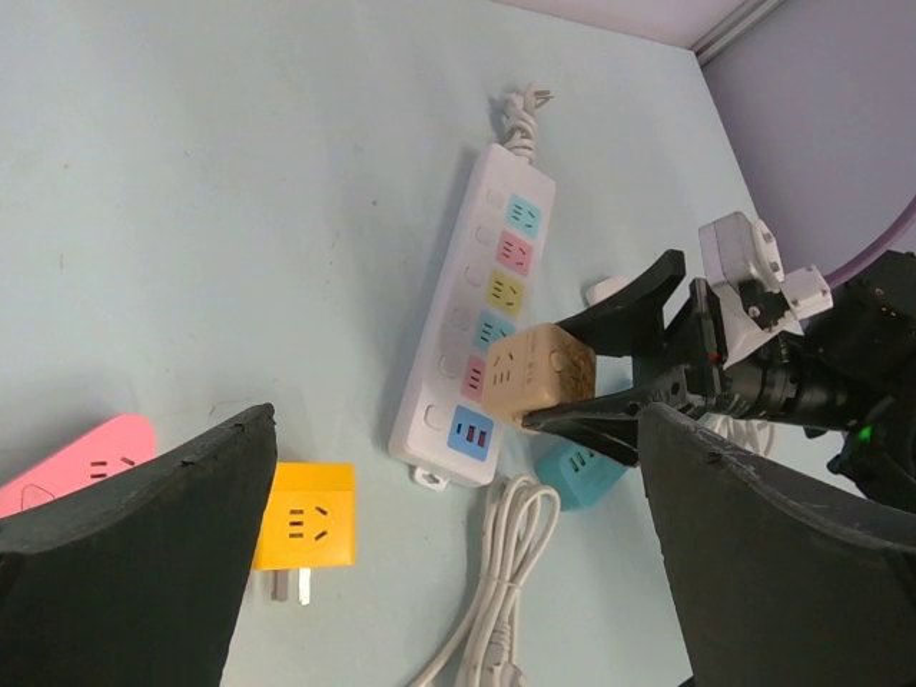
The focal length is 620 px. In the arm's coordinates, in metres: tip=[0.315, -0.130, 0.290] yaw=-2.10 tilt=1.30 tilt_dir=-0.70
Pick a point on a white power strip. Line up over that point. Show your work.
White power strip: at (490, 295)
Going straight down, the gripper lands at: (227, 524)
Error right in the picture: about 0.176 m
Error up in the picture: about 0.186 m
Picture right, in the arm's axes = (cos(yaw), sin(yaw)) = (cos(-2.10), sin(-2.10)) = (-0.505, -0.863)
Picture up, in the arm's axes = (-sin(yaw), cos(yaw)) = (0.863, -0.505)
Move = error right * picture right + error up * picture up = 0.176 * (-0.505, -0.863) + 0.186 * (0.863, -0.505) = (0.072, -0.246) m
New position = tip + move = (0.315, -0.130) + (0.072, -0.246) = (0.387, -0.376) m
Distance to move = sqrt(0.072^2 + (-0.246)^2) = 0.256 m
Lined up already (within 0.02 m)? 0.256 >= 0.02, so no
